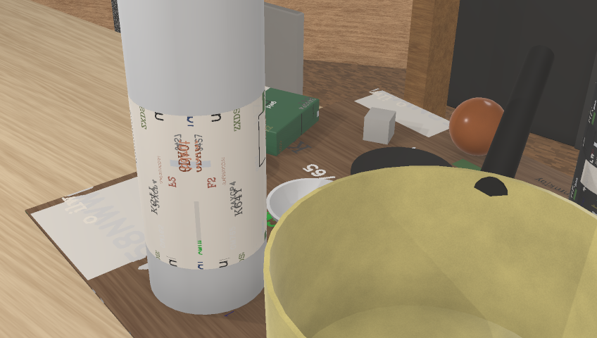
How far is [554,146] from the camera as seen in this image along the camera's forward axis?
2.741 metres

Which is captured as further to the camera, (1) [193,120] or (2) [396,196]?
(2) [396,196]

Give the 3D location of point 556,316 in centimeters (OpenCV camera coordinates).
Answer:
(16.3, 9.3, 45.4)

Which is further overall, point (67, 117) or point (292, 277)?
point (67, 117)

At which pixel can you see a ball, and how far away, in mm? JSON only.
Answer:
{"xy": [475, 125], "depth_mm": 675}

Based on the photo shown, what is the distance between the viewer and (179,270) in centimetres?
48.8

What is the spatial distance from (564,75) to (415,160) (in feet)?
7.117

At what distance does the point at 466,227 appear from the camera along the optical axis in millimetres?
473

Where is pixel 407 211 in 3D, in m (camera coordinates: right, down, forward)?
(0.072, 0.028, 0.472)

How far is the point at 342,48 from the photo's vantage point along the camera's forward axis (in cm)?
341.1

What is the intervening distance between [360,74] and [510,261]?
9.544ft

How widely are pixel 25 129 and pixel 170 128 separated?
382 millimetres

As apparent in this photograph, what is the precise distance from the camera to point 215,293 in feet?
1.632

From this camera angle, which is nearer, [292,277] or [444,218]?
[292,277]

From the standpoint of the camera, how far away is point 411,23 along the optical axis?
2.107 m

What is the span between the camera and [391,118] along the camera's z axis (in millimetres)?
721

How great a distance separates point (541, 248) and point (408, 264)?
89 millimetres

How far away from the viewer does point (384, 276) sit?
0.495m
